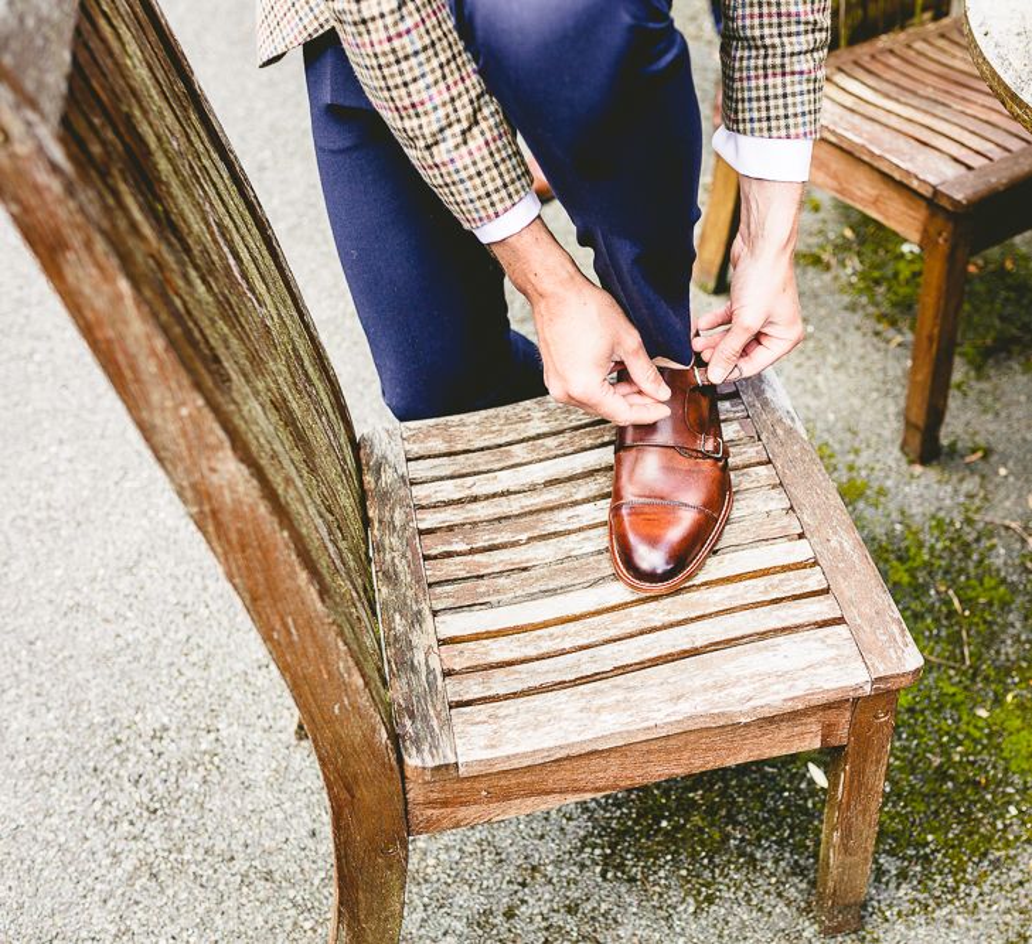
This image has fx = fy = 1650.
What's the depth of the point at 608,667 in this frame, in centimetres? 139.0
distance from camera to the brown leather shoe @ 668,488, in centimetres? 148.9
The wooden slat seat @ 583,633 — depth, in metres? 1.418
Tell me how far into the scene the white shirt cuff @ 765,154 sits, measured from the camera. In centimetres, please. 149.7
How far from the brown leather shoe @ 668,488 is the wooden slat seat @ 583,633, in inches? 6.4
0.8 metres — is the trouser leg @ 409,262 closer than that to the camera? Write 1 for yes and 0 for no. 0
